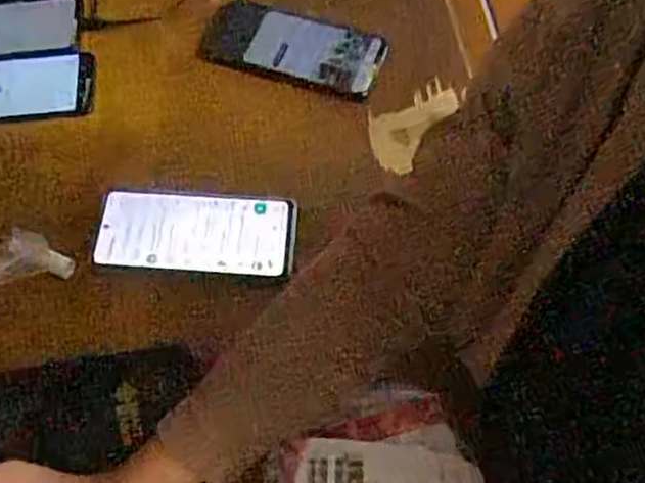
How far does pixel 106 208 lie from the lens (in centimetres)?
56.7

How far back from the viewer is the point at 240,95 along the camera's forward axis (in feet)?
2.132

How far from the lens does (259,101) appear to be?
2.125ft

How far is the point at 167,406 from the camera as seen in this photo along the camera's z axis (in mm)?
457

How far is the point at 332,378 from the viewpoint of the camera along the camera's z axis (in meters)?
0.452

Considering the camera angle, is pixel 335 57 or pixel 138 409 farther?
pixel 335 57

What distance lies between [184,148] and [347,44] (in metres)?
0.187

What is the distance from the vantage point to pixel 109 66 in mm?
653

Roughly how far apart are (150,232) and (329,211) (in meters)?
0.153

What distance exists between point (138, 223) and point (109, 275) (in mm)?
57

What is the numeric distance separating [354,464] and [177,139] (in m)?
0.359

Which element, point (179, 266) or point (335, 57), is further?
point (335, 57)

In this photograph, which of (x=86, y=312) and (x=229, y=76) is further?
(x=229, y=76)

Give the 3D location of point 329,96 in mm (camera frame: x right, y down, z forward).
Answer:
(6, -139, 645)

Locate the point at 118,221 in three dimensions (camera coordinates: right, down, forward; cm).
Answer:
(-17.4, -1.7, 56.4)

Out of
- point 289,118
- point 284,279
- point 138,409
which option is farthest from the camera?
point 289,118

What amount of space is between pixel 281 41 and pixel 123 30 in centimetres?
16.1

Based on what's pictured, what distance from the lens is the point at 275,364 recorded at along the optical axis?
0.464 metres

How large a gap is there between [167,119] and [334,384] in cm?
32.7

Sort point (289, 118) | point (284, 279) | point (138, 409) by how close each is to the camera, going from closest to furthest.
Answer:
point (138, 409)
point (284, 279)
point (289, 118)

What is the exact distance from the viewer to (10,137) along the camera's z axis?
2.022ft

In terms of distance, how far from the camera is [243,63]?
0.655 meters

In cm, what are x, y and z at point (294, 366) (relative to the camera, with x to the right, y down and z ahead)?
(-1.9, 8.5, 46.4)
